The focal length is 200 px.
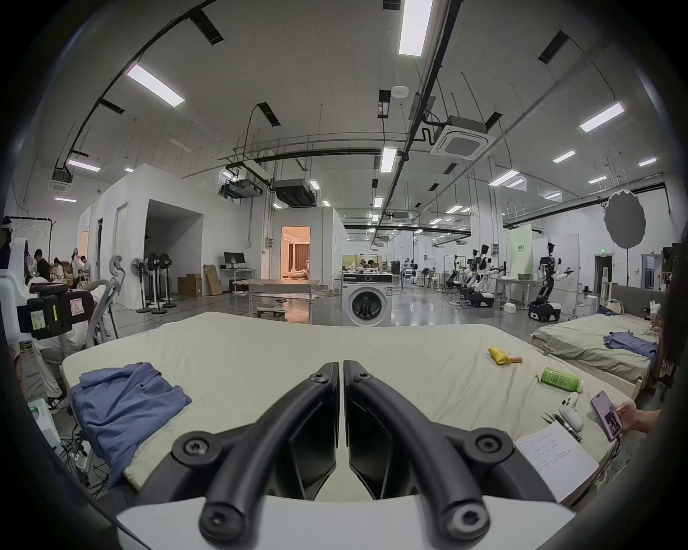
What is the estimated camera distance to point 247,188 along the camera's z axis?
573.2 cm

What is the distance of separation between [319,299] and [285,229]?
352.8 centimetres

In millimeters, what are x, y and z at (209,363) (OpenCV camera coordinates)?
(-494, 323, 596)

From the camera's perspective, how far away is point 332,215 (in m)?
7.34

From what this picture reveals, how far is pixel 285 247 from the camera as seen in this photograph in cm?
780.3

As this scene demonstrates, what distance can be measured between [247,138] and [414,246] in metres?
7.82

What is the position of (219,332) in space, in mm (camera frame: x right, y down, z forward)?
(-658, 298, 919)

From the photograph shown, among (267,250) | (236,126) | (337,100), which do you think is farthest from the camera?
(267,250)

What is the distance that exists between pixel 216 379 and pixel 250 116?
6.25 meters

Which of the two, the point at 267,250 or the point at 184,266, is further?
the point at 267,250

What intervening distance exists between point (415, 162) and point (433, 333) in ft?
27.04

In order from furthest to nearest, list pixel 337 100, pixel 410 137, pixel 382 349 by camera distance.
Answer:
pixel 337 100 → pixel 410 137 → pixel 382 349

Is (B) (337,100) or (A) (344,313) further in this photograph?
(B) (337,100)

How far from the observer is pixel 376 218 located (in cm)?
886.6

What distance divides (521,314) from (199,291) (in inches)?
318.51

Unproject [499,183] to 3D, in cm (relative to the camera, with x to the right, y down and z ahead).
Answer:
(440.3, -262.3, 428.3)

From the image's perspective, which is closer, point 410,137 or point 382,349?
point 382,349

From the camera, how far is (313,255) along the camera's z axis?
7424 millimetres

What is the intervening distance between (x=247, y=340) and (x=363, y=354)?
0.55 meters

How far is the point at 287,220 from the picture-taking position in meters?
7.42

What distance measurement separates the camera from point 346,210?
364.71 inches

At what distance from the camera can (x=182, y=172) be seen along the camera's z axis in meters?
5.89

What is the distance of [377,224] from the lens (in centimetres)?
869.6
